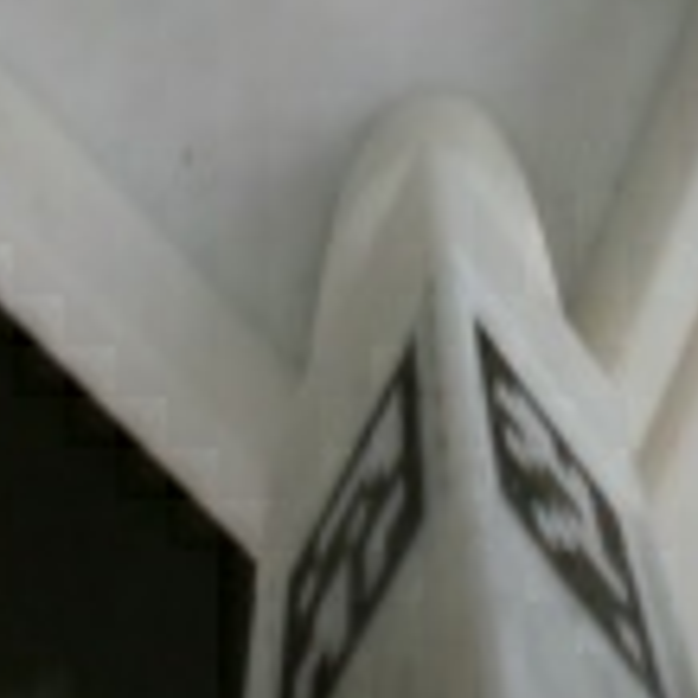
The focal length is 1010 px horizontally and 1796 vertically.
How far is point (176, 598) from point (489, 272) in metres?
0.081

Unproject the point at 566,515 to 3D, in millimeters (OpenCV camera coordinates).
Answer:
(20, 9, 91)

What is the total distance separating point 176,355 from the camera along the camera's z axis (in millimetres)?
145

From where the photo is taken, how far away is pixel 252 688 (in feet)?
0.340

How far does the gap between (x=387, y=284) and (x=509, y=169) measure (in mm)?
38

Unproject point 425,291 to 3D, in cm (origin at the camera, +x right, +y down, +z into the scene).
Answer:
(0.8, -0.3, 10.2)

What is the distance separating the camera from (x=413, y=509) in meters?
0.085

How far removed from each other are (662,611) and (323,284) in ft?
0.206

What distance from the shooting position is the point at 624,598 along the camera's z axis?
9.2cm

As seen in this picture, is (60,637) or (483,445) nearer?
(483,445)

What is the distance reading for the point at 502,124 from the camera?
0.501ft

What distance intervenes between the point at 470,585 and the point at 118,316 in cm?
8.1

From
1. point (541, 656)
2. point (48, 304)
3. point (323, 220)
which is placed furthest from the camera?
point (323, 220)

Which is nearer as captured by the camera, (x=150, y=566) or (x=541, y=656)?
(x=541, y=656)

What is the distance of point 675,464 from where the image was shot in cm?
13.2

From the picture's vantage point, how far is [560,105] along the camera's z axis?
0.151m

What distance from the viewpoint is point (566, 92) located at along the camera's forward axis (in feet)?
0.495

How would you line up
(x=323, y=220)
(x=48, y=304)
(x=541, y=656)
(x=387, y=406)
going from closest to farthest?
(x=541, y=656), (x=387, y=406), (x=48, y=304), (x=323, y=220)

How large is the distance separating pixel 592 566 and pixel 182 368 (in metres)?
0.071

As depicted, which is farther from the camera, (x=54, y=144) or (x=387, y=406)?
(x=54, y=144)

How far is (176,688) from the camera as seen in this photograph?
0.576 feet

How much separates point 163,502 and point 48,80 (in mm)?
42

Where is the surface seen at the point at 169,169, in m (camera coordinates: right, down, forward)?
(-0.027, -0.016, 0.158)
